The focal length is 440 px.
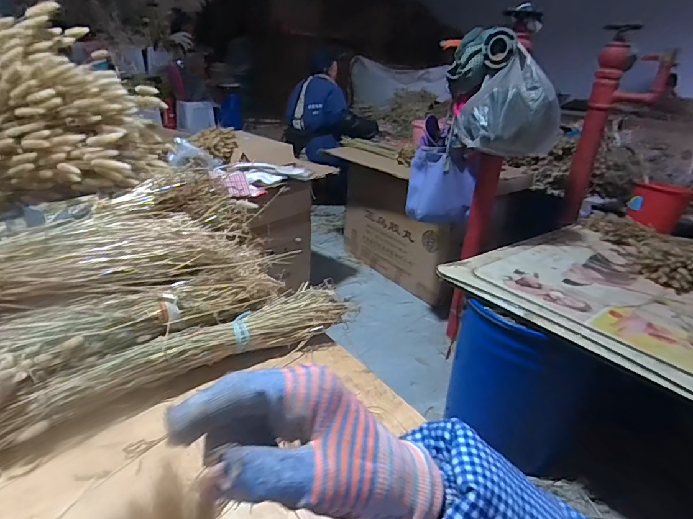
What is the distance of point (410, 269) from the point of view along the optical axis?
83.09 inches

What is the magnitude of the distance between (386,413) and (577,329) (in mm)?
578

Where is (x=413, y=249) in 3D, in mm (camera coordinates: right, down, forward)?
(316, -46, 2073)

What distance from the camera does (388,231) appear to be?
2.207m

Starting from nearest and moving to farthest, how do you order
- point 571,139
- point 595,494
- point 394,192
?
1. point 595,494
2. point 394,192
3. point 571,139

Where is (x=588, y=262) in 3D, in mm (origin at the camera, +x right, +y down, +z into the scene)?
(778, 11, 1402)

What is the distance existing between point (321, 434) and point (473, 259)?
1.148 meters

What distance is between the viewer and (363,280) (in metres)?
2.243

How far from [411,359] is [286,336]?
100.6 centimetres

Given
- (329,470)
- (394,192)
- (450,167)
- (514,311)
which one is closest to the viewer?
(329,470)

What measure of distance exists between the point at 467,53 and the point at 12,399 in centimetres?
148.0

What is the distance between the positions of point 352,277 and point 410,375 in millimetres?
799

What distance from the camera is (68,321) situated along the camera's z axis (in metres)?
0.591

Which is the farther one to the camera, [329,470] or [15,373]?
[15,373]

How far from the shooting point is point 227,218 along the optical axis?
37.51 inches

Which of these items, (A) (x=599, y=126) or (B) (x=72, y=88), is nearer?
(B) (x=72, y=88)

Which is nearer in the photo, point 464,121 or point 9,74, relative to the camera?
point 9,74

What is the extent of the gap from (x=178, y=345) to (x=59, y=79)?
589 millimetres

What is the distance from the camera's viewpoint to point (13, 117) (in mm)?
800

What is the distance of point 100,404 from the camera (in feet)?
1.913

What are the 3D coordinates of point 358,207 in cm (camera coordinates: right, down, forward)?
(6.7, -28.0, 235.5)

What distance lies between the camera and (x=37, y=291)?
0.600 meters

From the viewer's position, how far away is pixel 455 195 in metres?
1.630
